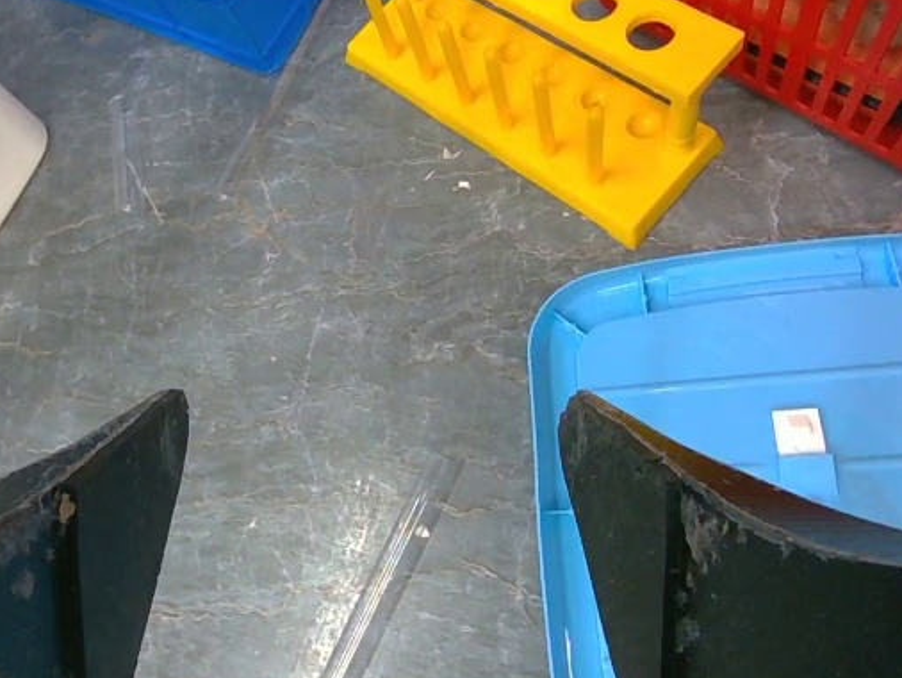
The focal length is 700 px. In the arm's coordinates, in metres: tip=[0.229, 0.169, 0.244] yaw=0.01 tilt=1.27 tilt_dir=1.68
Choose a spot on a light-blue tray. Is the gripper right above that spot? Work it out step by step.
Light-blue tray: at (713, 341)
Going straight down, the gripper lands at: (516, 514)
Gap right in the image ~ 0.105 m
Gap up in the image ~ 0.077 m
Image right, in the arm's axes = (cos(yaw), sin(yaw)) = (cos(0.01), sin(0.01)) = (1.000, 0.010)
Image up, in the arm's axes = (-sin(yaw), cos(yaw)) = (-0.010, 1.000)
Move = gap right * image right + gap up * image up = 0.105 * (1.000, 0.010) + 0.077 * (-0.010, 1.000) = (0.104, 0.078) m
Target = tip + move = (0.229, 0.169) + (0.104, 0.078) = (0.333, 0.247) m
Distance to move = sqrt(0.104**2 + 0.078**2) = 0.130 m
Lined up (within 0.02 m)? 0.130 >= 0.02, so no
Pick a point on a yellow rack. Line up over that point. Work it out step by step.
Yellow rack: at (615, 148)
Going straight down, the gripper lands at: (516, 514)
Gap right in the image ~ 0.074 m
Gap up in the image ~ 0.191 m
Image right, in the arm's axes = (cos(yaw), sin(yaw)) = (cos(0.01), sin(0.01)) = (1.000, 0.010)
Image up, in the arm's axes = (-sin(yaw), cos(yaw)) = (-0.010, 1.000)
Move = gap right * image right + gap up * image up = 0.074 * (1.000, 0.010) + 0.191 * (-0.010, 1.000) = (0.072, 0.192) m
Target = tip + move = (0.229, 0.169) + (0.072, 0.192) = (0.301, 0.361) m
Distance to move = sqrt(0.072**2 + 0.192**2) = 0.205 m
Already lined up (within 0.02 m)? 0.205 >= 0.02, so no
